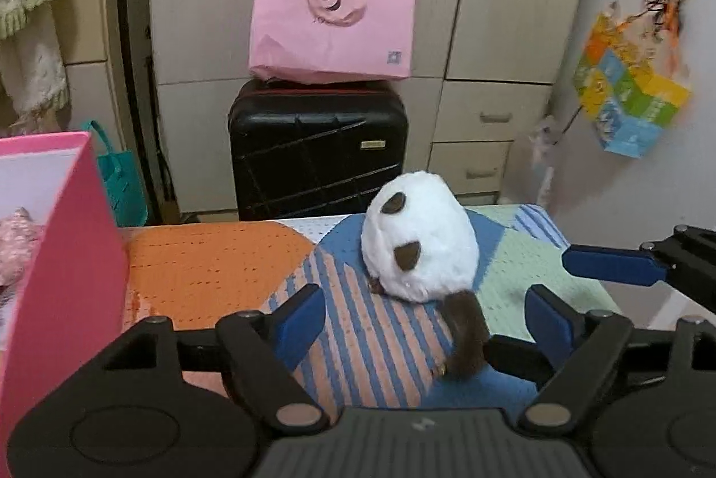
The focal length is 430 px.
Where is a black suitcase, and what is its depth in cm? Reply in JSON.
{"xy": [309, 150], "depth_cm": 78.0}
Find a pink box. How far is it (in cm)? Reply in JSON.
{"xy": [66, 318], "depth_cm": 13.7}
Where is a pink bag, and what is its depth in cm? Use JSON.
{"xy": [331, 16], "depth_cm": 74.0}
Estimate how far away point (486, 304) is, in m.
0.287
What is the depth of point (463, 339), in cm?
24.3
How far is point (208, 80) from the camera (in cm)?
84.2
